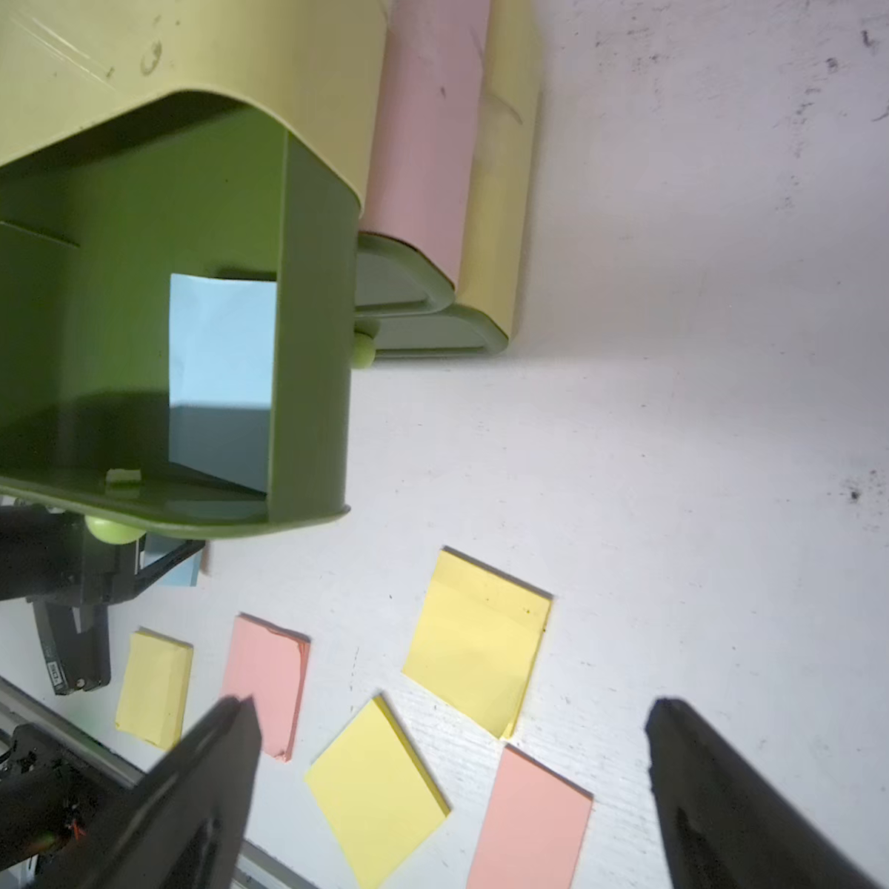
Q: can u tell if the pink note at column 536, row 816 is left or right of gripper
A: I'd say right.
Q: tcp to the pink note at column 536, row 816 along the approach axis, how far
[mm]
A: About 95 mm.
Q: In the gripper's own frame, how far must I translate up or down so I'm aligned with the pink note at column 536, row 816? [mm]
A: Go 203 mm down.
